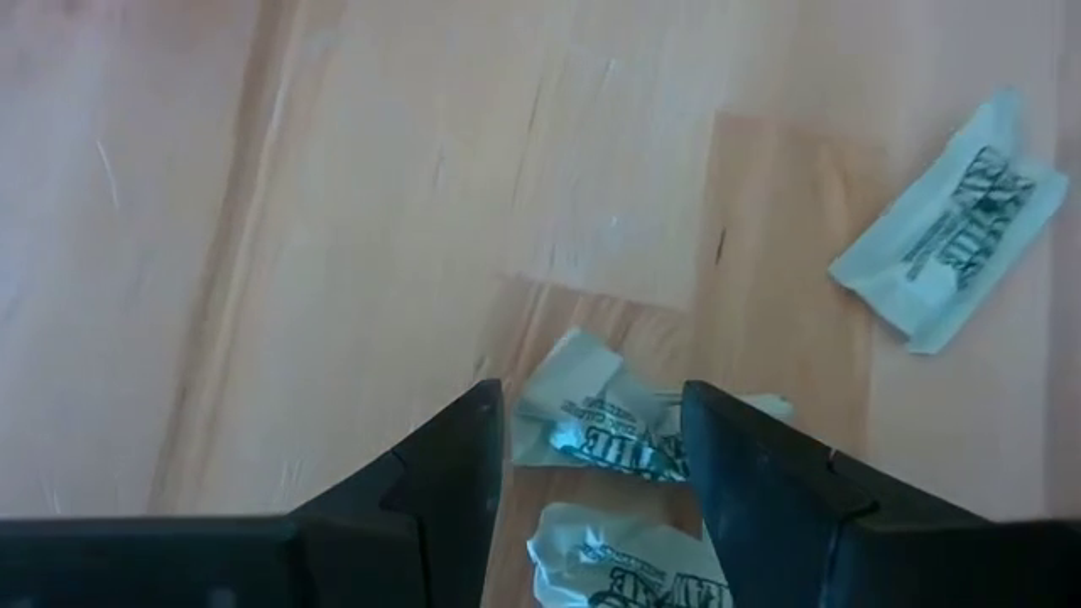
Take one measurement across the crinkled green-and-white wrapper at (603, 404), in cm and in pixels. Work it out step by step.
Actual span ~ 2.3 cm
Edges: (597, 465), (610, 351)
Span in pixels = sqrt((610 - 597)**2 + (465 - 351)**2) = 115 px
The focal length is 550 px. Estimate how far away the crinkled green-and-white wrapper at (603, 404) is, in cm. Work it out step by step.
Distance from the camera = focal length * actual span / span in pixels = 550 * 2.3 / 115 = 11.0 cm
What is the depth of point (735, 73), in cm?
12.7
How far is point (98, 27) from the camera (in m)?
0.113
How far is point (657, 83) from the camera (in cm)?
12.5
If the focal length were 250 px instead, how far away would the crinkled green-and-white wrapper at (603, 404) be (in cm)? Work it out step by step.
Distance from the camera = focal length * actual span / span in pixels = 250 * 2.3 / 115 = 5.0 cm
